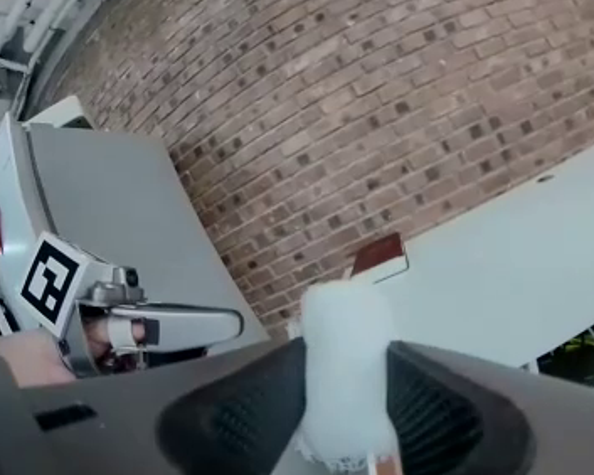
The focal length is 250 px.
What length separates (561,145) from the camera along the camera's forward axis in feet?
1.735

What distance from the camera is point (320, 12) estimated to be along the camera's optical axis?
2.189 ft

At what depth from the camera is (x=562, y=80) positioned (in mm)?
461

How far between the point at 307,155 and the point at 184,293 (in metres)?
0.571

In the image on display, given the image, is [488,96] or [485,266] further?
[488,96]

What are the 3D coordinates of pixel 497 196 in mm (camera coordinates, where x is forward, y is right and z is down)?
(655, 649, -128)

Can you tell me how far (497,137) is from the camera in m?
0.605

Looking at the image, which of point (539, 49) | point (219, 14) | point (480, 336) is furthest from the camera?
point (219, 14)

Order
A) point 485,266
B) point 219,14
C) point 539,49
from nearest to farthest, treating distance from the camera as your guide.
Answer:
point 485,266 < point 539,49 < point 219,14

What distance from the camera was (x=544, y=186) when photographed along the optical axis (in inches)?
19.98

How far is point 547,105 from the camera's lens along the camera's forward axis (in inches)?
20.10

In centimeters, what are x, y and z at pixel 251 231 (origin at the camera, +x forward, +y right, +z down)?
(95.4, -16.9, -2.1)

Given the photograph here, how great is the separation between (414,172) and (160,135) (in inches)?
39.26

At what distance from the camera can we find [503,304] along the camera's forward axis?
0.991 feet

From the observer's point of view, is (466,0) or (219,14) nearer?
(466,0)

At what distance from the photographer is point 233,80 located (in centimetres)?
82.0

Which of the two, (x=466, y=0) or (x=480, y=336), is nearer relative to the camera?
(x=480, y=336)

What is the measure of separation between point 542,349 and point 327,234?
0.708m

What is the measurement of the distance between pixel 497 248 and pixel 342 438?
52.6 cm

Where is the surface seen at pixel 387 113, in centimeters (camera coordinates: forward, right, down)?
(69.9, 27.5, -39.0)

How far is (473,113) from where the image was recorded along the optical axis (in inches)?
24.08

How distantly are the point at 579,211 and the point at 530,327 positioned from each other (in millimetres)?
345

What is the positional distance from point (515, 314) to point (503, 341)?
53 millimetres
